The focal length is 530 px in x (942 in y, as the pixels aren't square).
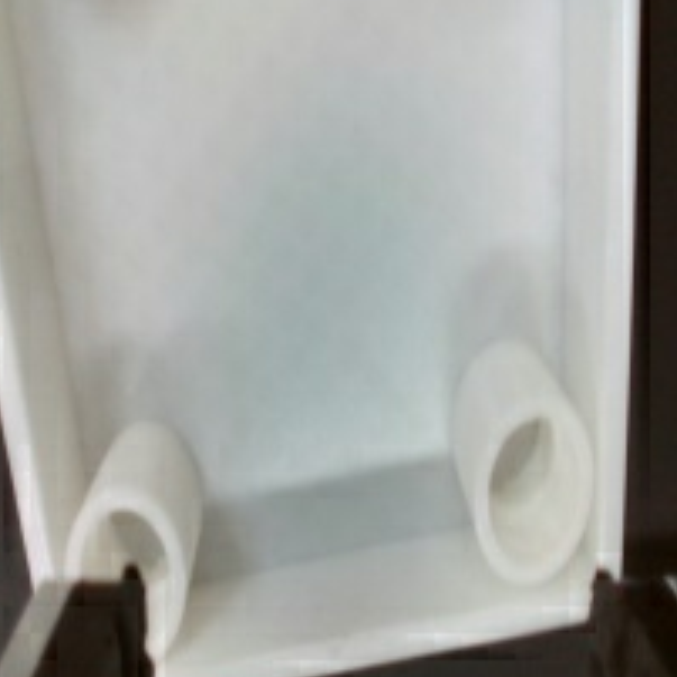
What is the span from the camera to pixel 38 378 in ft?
0.465

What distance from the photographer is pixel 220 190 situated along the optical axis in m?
0.156

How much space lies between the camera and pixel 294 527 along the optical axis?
176mm

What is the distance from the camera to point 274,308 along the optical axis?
0.163 metres

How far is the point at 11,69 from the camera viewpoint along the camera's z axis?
14.2cm

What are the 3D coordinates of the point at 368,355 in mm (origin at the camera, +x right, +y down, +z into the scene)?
(10, 3, 168)

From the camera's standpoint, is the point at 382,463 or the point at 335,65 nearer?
the point at 335,65

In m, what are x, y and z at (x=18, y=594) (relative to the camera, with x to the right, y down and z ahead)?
(-0.106, 0.048, 0.176)

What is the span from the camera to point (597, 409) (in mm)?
156

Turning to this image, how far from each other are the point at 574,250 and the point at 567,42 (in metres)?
0.034

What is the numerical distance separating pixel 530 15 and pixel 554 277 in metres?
0.045

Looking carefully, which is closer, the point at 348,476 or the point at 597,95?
the point at 597,95

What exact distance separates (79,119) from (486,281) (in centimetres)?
12.3

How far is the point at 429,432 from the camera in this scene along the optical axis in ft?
0.571

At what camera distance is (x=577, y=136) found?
0.155m

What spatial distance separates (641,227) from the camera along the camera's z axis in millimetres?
165

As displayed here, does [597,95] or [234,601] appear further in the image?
[234,601]

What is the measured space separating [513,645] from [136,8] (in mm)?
169

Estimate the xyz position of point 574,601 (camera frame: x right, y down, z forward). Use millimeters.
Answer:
(71, 44, 162)

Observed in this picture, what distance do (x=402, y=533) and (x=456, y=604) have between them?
0.023m
